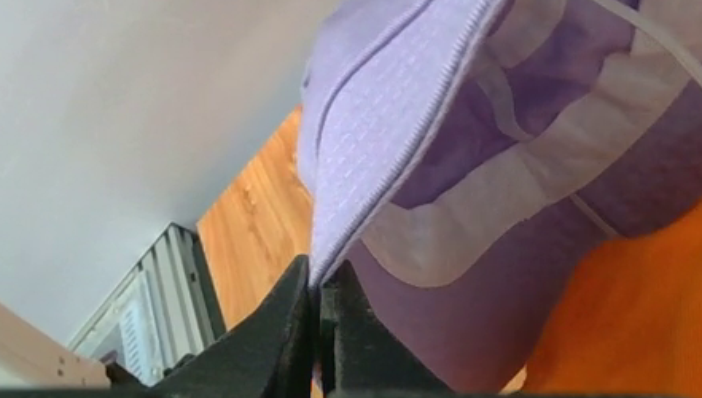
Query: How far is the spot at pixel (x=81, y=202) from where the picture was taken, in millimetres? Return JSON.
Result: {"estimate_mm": 830}
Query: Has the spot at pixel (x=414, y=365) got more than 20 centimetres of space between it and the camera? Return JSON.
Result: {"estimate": false}
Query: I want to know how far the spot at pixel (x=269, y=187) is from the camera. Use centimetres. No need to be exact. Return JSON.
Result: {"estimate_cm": 78}
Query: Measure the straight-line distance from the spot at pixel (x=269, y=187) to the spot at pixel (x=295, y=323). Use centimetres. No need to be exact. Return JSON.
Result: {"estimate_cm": 68}
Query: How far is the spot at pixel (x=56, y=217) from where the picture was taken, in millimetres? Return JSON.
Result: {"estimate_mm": 830}
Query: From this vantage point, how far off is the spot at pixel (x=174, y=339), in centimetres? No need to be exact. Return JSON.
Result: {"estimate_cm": 79}
